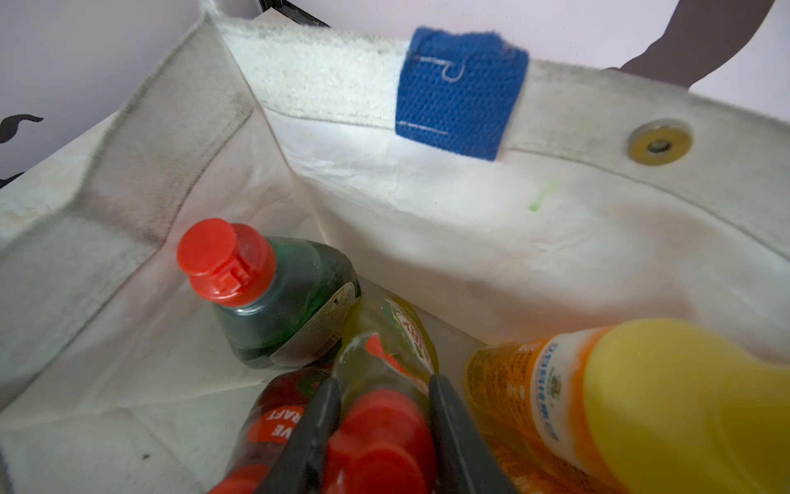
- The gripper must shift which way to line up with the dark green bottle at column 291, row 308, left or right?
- Left.
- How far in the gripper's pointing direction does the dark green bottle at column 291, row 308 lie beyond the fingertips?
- It's 43 millimeters.
